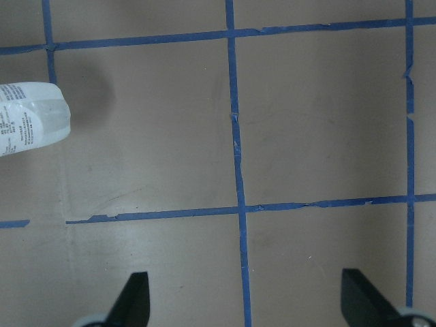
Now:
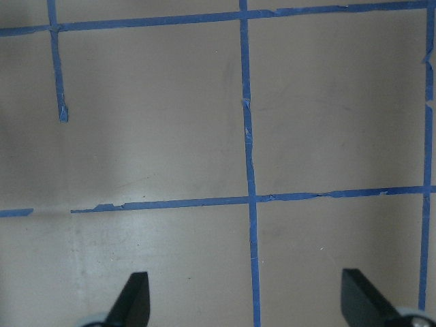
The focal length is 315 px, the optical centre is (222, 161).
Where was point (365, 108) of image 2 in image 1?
[349, 121]
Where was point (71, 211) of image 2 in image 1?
[66, 222]
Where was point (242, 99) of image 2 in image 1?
[231, 114]
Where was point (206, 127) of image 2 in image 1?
[197, 140]
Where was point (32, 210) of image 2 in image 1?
[28, 221]
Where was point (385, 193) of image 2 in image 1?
[370, 202]
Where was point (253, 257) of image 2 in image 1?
[243, 266]
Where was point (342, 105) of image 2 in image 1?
[327, 119]
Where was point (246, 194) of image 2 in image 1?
[236, 204]
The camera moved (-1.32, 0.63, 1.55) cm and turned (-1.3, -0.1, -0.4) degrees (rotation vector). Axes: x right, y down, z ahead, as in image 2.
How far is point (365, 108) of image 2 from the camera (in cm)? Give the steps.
In image 1: (349, 121)
Lens distortion: small
With the camera's turn undone = (349, 121) rotated by (1.3, 0.1, 0.4) degrees = (350, 115)
Parallax in x = 350 − 365 = -15 px
Pixels from centre = 350 − 222 = 128 px
Depth = (focal length × move right − pixels from centre × move ahead) ÷ parallax = (315 × (-1.32) − 128 × 1.55) ÷ (-15) = (-415.8 − 198.4) ÷ (-15) = -614.2 ÷ (-15) = 40.9 cm
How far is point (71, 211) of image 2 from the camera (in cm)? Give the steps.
In image 1: (66, 222)
Lens distortion: small
With the camera's turn undone = (66, 222) rotated by (1.3, 0.1, 0.4) degrees = (67, 213)
Parallax in x = 67 − 71 = -4 px, too small to triangulate
Depth ≈ 43.3 cm
